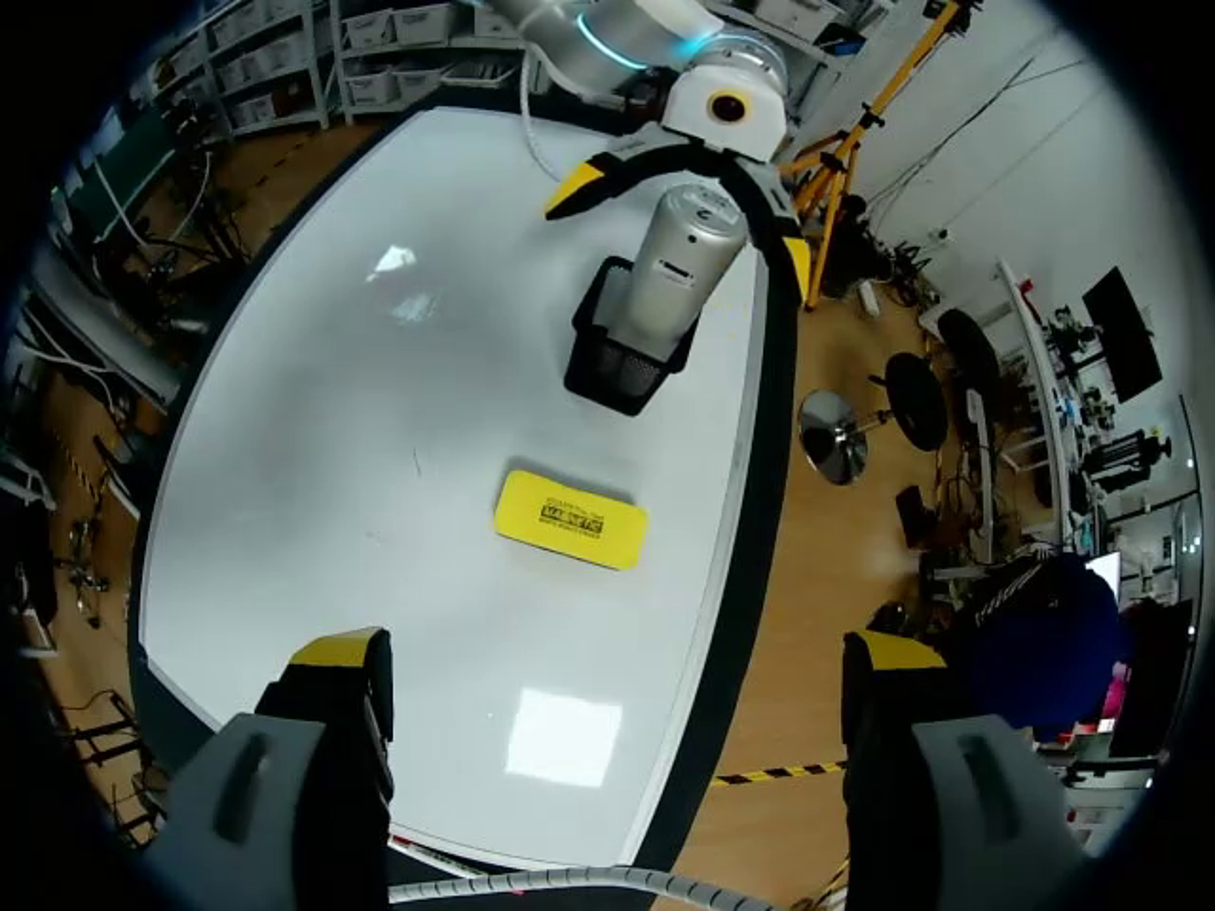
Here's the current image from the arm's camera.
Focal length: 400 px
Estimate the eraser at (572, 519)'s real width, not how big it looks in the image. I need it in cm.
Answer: Around 4.8cm, I'd say.
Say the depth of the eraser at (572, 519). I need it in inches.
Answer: Close to 11.3in.
